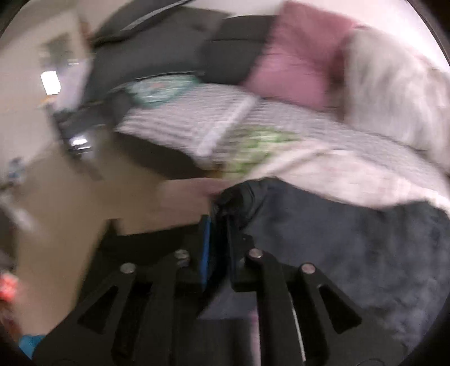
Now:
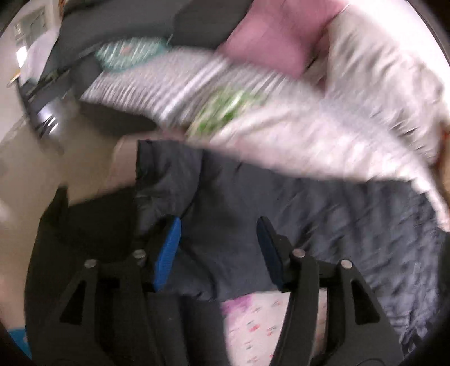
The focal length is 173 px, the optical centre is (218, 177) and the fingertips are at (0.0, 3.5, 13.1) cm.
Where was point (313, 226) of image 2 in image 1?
[346, 250]
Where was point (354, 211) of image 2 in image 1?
[385, 234]
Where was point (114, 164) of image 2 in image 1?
[160, 199]
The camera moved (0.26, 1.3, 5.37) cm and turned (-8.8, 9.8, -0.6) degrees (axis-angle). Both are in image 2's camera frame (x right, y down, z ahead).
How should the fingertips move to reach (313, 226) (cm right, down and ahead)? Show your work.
Match in image 1: (346, 250)
Lens distortion: too large to triangulate
Depth ≈ 21.9 cm
Right of the camera ≈ 13.9 cm
Down from the camera ≈ 7.2 cm
From the fingertips = (right, down, depth) - fingertips = (13.9, 7.2, 21.9) - (0.0, 3.5, 13.1) = (13.9, 3.7, 8.8) cm
If I closed now, would that point be between the fingertips? no
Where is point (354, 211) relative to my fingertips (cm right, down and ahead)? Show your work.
Match in image 1: (385, 234)
Lens distortion: too large to triangulate
Depth ≈ 23.1 cm
Right of the camera ≈ 24.0 cm
Down from the camera ≈ 6.0 cm
From the fingertips = (right, down, depth) - fingertips = (24.0, 6.0, 23.1) - (0.0, 3.5, 13.1) = (24.0, 2.5, 10.0) cm
If I closed now, would that point be between the fingertips? no
